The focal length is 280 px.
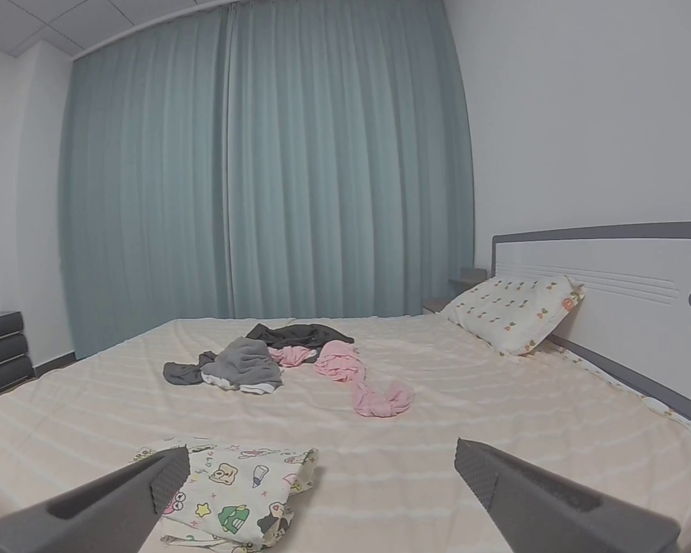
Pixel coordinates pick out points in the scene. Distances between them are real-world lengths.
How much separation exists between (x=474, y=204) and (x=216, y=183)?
176.4 centimetres

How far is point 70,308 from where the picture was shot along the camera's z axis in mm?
1787

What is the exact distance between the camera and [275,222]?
1.837 m

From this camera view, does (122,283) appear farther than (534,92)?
Yes

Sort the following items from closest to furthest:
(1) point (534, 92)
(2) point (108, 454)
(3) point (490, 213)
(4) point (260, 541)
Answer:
1. (4) point (260, 541)
2. (2) point (108, 454)
3. (1) point (534, 92)
4. (3) point (490, 213)

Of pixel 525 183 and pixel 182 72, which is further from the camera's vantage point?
pixel 182 72

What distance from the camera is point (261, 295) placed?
6.114 feet

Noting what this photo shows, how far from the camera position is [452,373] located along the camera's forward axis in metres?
0.783

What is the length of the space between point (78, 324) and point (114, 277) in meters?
0.632

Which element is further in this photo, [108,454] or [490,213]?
[490,213]

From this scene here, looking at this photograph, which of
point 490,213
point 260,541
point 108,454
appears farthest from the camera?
point 490,213

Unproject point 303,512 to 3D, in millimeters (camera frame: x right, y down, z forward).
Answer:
(-51, 326, 313)

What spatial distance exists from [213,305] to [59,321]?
1.505m

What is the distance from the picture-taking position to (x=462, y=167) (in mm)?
1858

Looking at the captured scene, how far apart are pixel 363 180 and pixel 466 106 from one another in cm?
94.7

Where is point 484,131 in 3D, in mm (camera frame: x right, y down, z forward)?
(877, -915, 1622)

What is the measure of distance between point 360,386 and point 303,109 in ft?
5.960

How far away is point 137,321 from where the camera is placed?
1883mm

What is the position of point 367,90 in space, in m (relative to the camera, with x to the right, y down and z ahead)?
(0.173, -1.278, 1.795)

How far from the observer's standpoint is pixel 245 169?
1.787m

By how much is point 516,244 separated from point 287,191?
4.548ft

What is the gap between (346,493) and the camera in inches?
13.90

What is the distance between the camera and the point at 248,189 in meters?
1.799
